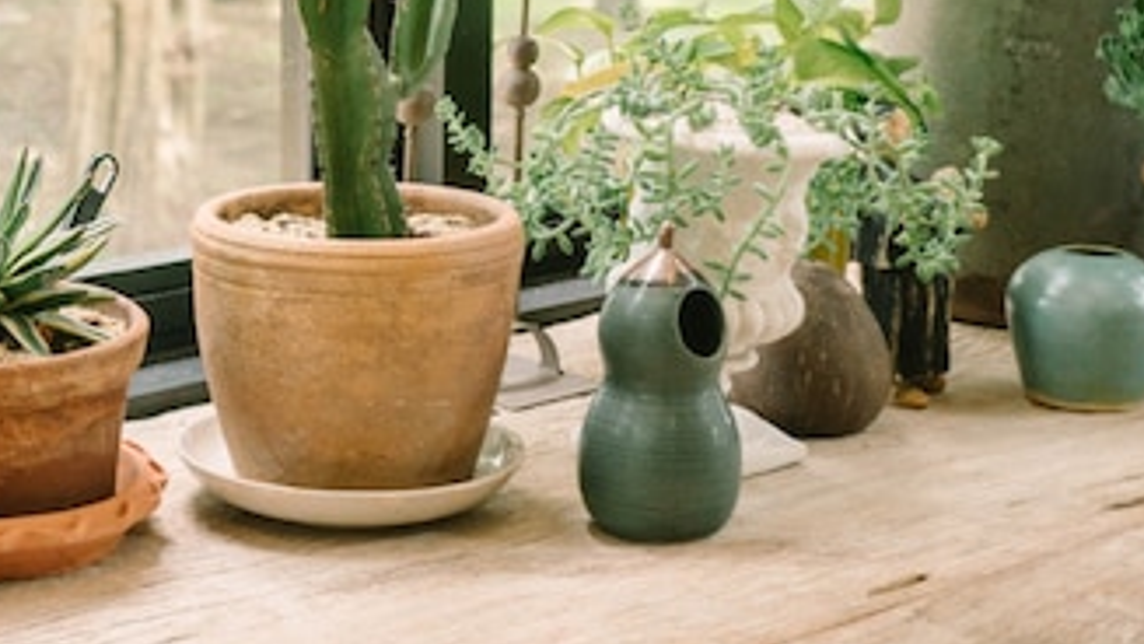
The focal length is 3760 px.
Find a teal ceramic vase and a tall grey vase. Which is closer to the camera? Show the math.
Teal ceramic vase: pixel (659, 411), depth ≈ 173.2 cm
Tall grey vase: pixel (1019, 85), depth ≈ 204.6 cm
Comparison: 173.2 < 204.6
Closer to the camera: teal ceramic vase
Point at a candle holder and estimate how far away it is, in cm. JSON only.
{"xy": [523, 43], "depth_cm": 198.0}
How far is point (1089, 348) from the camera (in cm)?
192.0
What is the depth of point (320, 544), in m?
1.74
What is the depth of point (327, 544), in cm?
174.4
